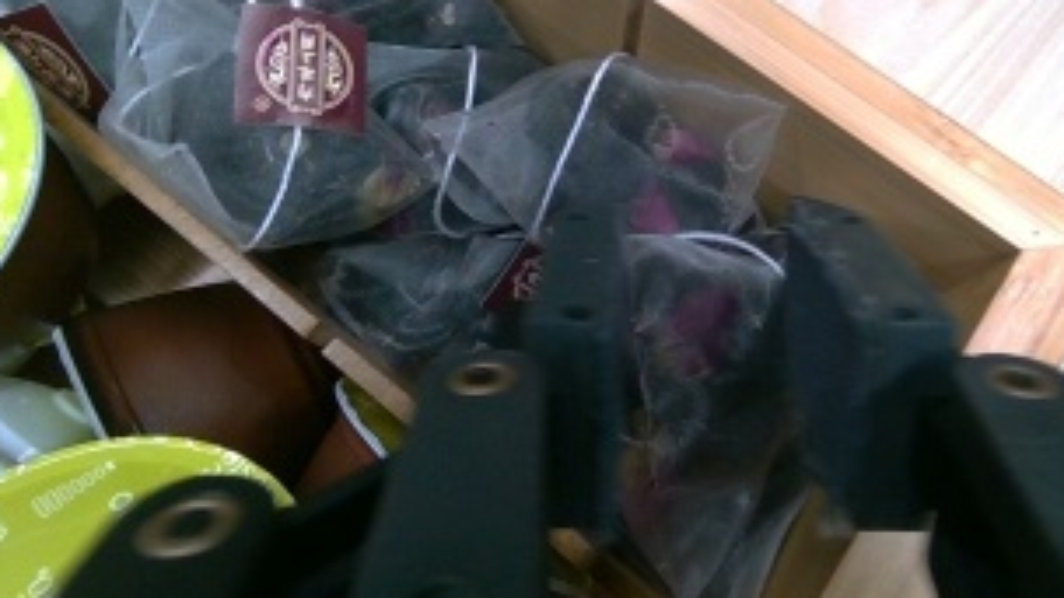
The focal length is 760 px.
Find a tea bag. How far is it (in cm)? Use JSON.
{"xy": [299, 183], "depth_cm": 12.1}
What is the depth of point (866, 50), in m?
0.206
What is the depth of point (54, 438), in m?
0.114
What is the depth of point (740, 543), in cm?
11.0
